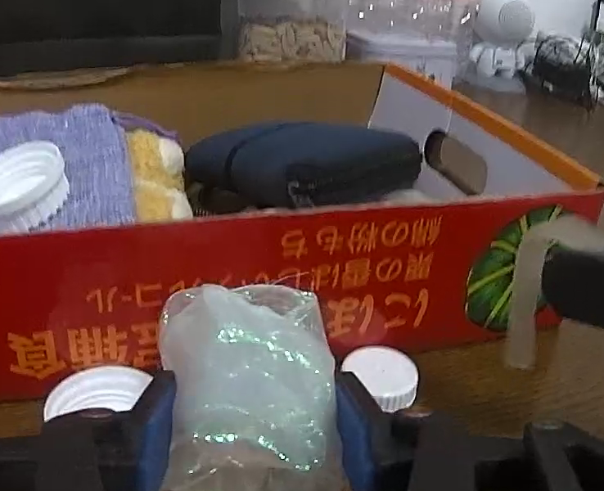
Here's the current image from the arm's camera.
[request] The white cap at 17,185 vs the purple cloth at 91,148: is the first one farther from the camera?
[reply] no
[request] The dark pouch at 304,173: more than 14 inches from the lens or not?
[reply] no
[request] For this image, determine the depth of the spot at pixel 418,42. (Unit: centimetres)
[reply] 58.3 centimetres.
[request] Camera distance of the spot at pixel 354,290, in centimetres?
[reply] Approximately 21.4 centimetres.
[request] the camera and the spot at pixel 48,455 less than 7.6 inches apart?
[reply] yes
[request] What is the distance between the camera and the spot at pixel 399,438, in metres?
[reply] Close to 0.104 metres.
